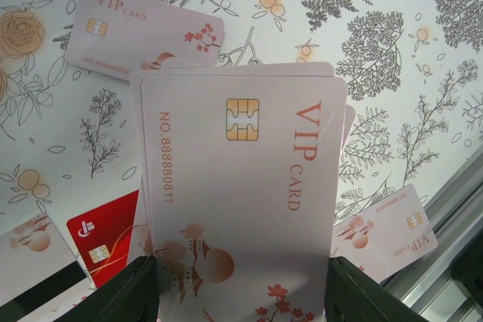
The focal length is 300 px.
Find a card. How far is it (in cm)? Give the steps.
Position in the image: (385, 238)
Edges: (366, 208), (400, 269)
Apparent size = √((400 - 366)² + (269 - 208)²) = 70 px
True size ≈ 5.4 cm
Distance from the camera = focal length × true size / apparent size = 300 × 5.4 / 70 = 23.1 cm
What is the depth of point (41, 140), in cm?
18.1
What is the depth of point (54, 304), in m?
0.181
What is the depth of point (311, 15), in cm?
21.0
